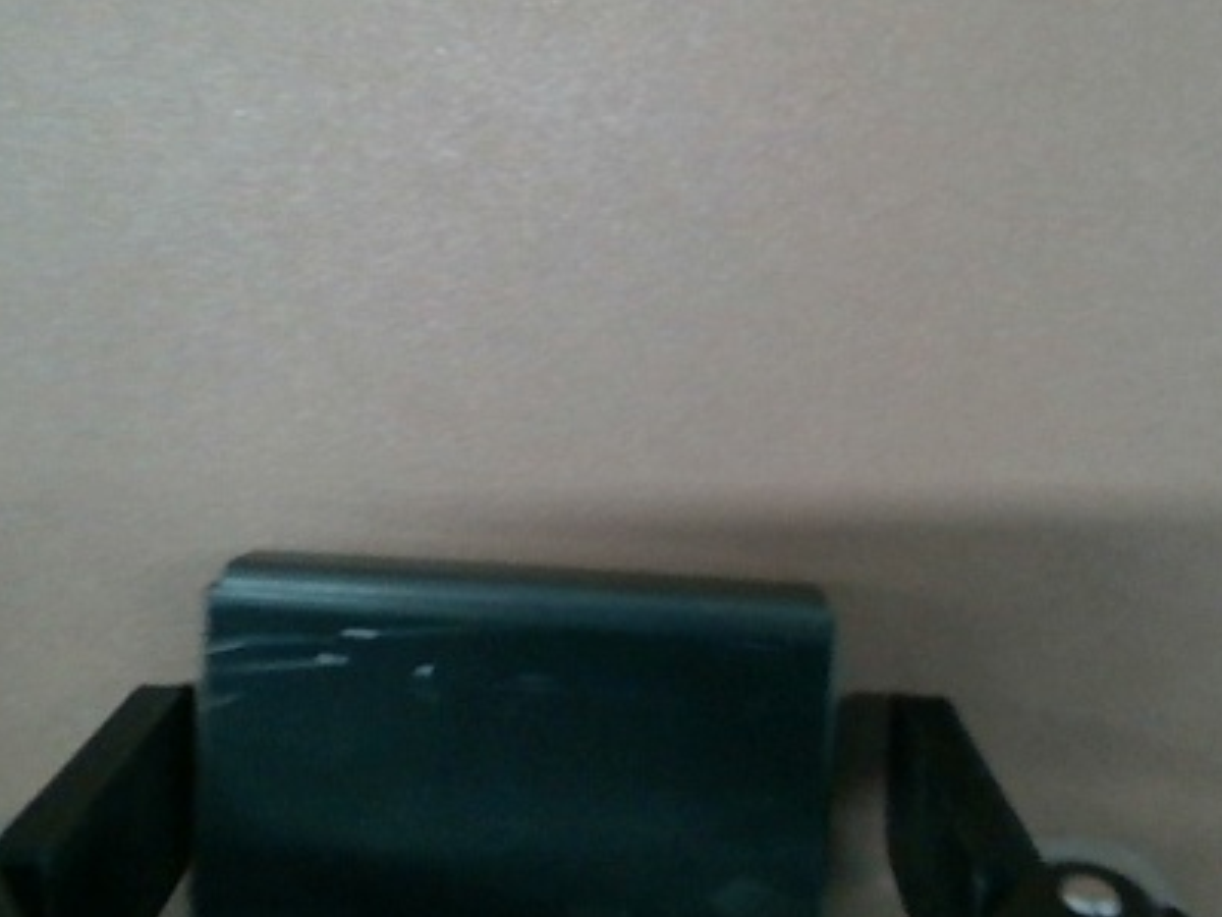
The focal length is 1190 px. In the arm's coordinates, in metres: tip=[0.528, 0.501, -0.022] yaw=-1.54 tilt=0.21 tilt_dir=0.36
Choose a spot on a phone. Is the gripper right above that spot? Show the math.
Phone: pixel (517, 777)
Spot straight below the gripper: (556, 722)
Gap right in the image ≈ 0.000 m
Gap up in the image ≈ 0.003 m
Image right, in the arm's axes = (cos(yaw), sin(yaw)) = (cos(-1.54), sin(-1.54)) = (0.031, -1.000)
Image up, in the arm's axes = (-sin(yaw), cos(yaw)) = (1.000, 0.031)
Move = gap right * image right + gap up * image up = 0.000 * (0.031, -1.000) + 0.003 * (1.000, 0.031) = (0.003, 0.000) m
Goal = tip + move = (0.528, 0.501) + (0.003, 0.000) = (0.531, 0.501) m
Length of the move = sqrt(0.003^2 + 0.000^2) = 0.003 m
Lined up (within 0.02 m)? 0.003 < 0.02, so yes
